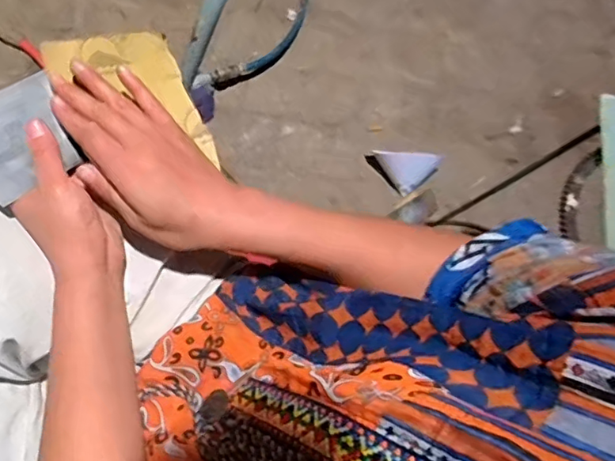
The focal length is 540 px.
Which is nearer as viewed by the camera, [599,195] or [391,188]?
[599,195]

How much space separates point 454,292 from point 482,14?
102.2 cm

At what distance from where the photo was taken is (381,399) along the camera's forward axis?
273 mm

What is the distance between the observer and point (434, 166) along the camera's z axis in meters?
1.105

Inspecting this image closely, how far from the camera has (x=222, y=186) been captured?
1.297 ft

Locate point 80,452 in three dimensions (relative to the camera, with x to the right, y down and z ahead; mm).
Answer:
(-150, 147, 328)

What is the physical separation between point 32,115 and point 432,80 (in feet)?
3.111

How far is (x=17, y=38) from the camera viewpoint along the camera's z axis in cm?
99.6

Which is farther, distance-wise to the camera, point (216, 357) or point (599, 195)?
point (599, 195)

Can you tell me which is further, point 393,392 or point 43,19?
point 43,19

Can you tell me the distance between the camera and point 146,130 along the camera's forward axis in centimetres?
39.1

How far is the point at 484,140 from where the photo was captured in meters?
1.163

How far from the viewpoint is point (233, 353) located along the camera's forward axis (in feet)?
1.327

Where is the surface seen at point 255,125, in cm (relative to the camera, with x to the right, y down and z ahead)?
(-10.8, -20.6, 105.7)

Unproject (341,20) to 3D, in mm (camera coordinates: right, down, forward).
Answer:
(61, -441, 1175)

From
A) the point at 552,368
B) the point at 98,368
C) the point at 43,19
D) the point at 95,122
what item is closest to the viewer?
the point at 552,368

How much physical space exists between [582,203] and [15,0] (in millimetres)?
1060

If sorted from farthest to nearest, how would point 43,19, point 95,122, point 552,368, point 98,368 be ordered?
1. point 43,19
2. point 95,122
3. point 98,368
4. point 552,368

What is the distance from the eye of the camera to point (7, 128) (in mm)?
365

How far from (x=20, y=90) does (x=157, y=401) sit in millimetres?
259

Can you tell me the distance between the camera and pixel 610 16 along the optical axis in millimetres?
1331

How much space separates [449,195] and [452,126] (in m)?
0.149

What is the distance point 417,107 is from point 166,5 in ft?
1.825
